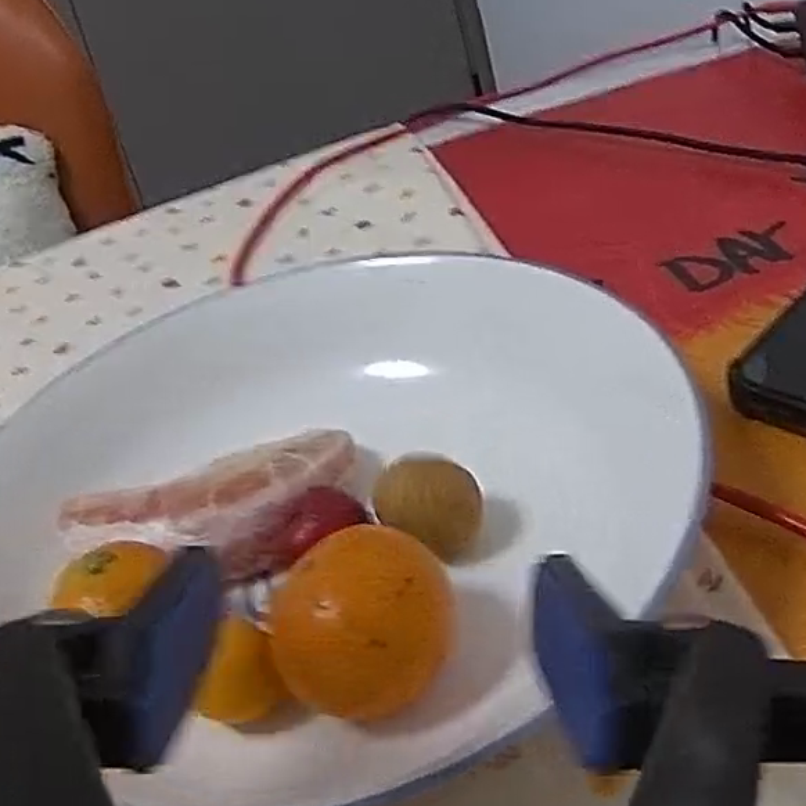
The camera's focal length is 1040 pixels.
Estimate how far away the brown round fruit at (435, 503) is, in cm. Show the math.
Physical span ≈ 2.8 cm
Endpoints: (383, 472), (479, 529)
Apparent span = √((479 − 383)² + (529 − 472)²) = 112 px
Distance = focal length × physical span / apparent span = 1040 × 2.8 / 112 = 26.0 cm
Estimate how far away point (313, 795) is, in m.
0.198
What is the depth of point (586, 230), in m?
0.402
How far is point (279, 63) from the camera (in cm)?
188.1
